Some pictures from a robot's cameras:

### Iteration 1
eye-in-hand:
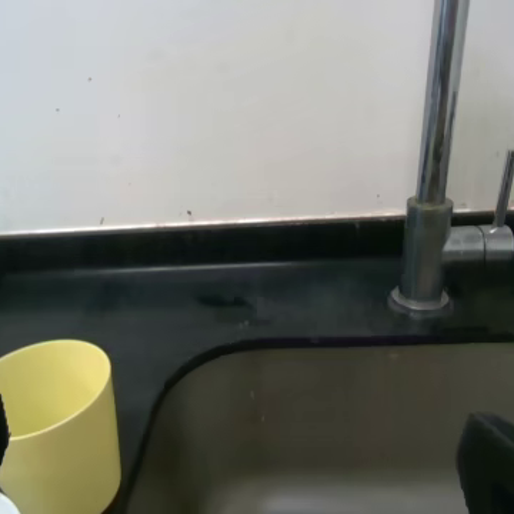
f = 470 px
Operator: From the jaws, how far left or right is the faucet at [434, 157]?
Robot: 0.141 meters right
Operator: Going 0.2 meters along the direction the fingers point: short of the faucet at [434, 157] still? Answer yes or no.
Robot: yes

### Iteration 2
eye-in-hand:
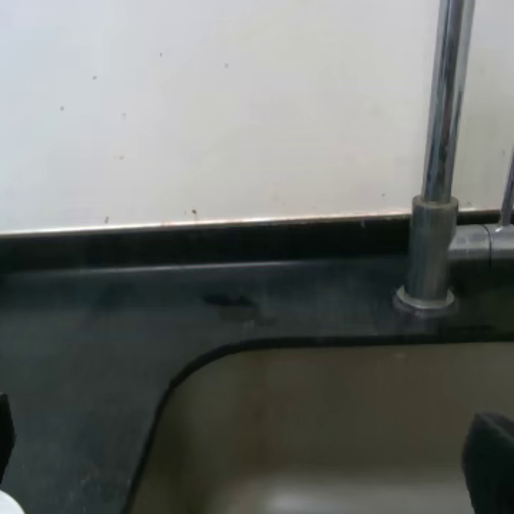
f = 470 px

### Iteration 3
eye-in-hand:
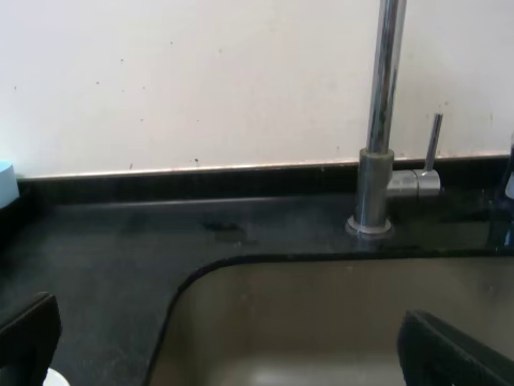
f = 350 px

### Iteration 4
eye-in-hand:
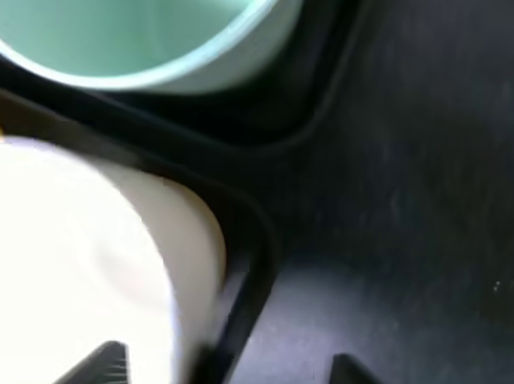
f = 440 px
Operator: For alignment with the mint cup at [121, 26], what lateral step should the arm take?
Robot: 0.042 meters left
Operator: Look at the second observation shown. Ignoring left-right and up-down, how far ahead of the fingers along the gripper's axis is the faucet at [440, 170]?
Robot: 0.295 meters
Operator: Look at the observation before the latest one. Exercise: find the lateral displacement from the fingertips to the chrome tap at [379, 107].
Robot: 0.138 meters right
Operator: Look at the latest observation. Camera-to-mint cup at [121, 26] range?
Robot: 0.147 meters
